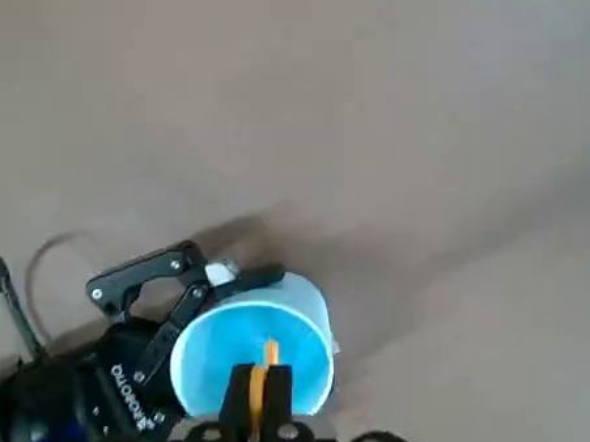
The camera sees the spot at (98, 127) at a depth of 0.33 meters.
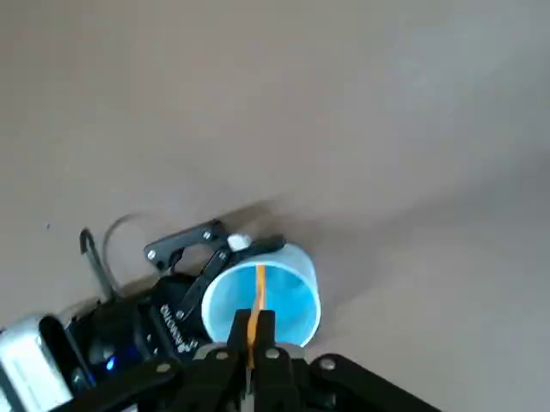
The camera sees the spot at (365, 106) at a depth of 0.27 meters.
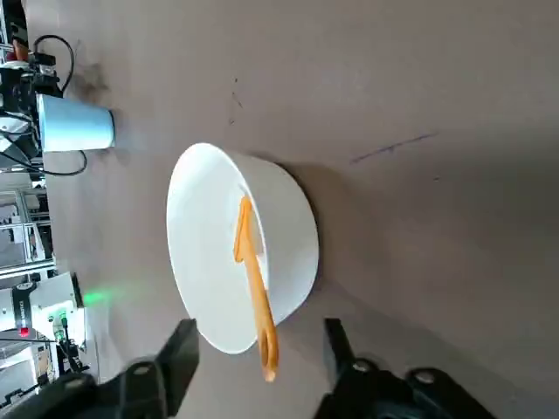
The camera sees the spot at (307, 271) at a depth of 0.18 meters.
